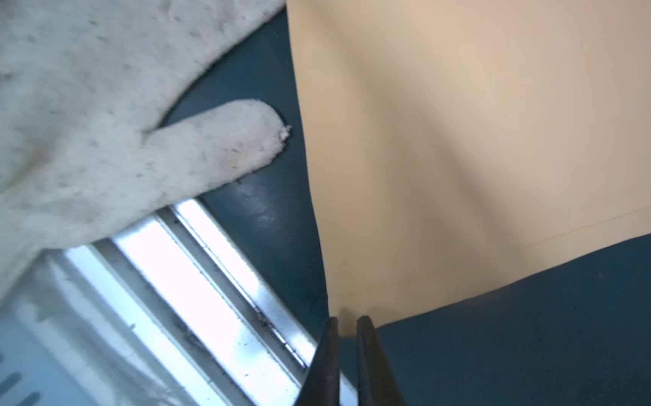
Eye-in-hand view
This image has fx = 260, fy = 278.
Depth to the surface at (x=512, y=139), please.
11.7 cm
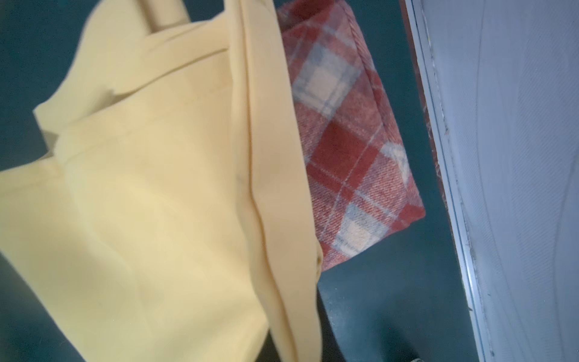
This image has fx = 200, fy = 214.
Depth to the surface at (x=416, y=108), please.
22.8 cm
